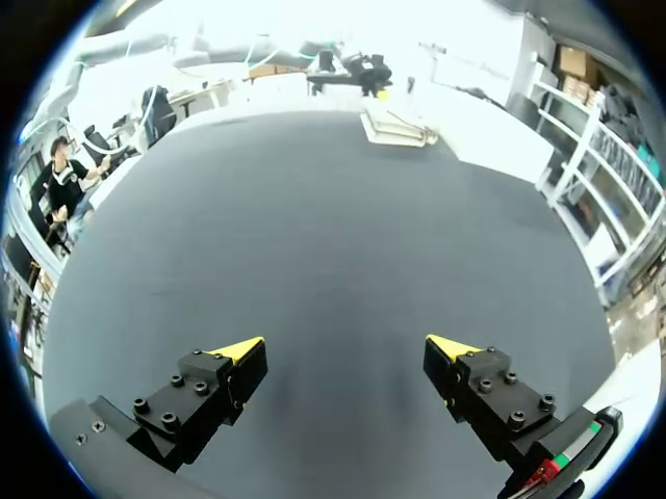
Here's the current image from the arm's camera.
<question>Which of these two is further from the camera: pixel (405, 256), pixel (252, 151)?</question>
<answer>Pixel (252, 151)</answer>
<question>Which has more distance from the camera: pixel (470, 276) or pixel (451, 369)?</question>
<answer>Pixel (470, 276)</answer>
<question>Of pixel (360, 284) and pixel (415, 340), which one is farther from the camera?</question>
<answer>Pixel (360, 284)</answer>
<question>What's the 3D distance pixel (405, 256) to pixel (360, 284)?</question>
<answer>6.9 cm</answer>
<question>Is pixel (340, 256) nearer than 19 cm to the camera or not?</question>
<answer>No</answer>
